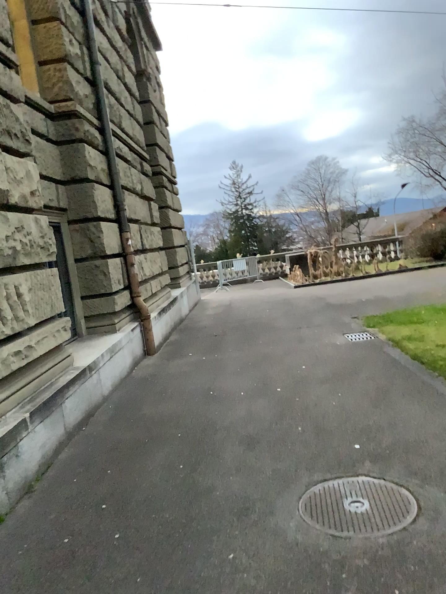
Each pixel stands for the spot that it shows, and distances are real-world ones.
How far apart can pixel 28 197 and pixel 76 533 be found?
287 cm

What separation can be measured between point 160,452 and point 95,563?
1.33 m

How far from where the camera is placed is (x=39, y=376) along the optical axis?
4152mm

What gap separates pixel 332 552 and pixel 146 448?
1.90 meters

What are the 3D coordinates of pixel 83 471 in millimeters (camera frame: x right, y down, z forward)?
(-1001, 1309, 3582)

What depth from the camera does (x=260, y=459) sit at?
3.51 m

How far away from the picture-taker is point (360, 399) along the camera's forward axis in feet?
14.8

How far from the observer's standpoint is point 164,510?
2936mm

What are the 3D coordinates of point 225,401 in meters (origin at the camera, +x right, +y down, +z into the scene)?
(0.03, 1.10, 4.92)

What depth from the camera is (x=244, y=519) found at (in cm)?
275

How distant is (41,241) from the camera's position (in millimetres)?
4559

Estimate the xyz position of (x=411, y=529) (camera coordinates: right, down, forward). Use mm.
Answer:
(956, 1207, 2500)

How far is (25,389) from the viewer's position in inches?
153

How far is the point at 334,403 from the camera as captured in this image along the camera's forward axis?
4.47 m

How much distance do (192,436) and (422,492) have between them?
6.12 ft

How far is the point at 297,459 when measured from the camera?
3.45 m
